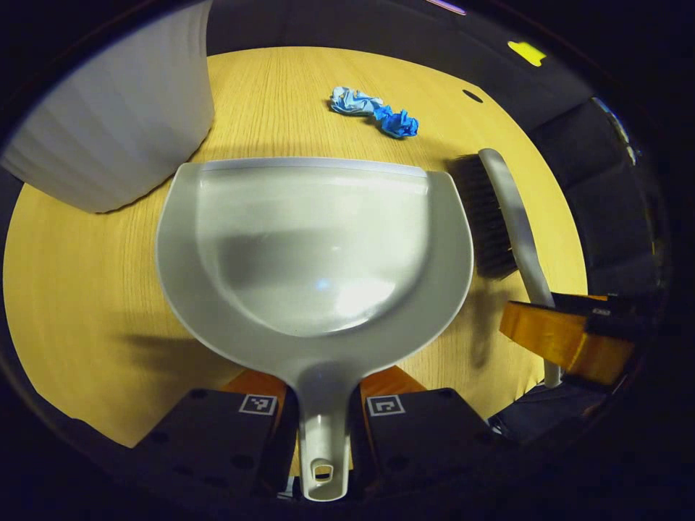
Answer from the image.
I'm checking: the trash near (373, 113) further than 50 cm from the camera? no
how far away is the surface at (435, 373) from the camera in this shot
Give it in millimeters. around 181 mm
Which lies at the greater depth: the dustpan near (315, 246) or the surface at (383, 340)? the dustpan near (315, 246)
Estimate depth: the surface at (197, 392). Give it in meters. around 0.065 m
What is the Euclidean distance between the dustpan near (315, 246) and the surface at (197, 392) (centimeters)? around 12.4 cm
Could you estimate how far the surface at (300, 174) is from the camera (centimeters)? around 15.4 cm
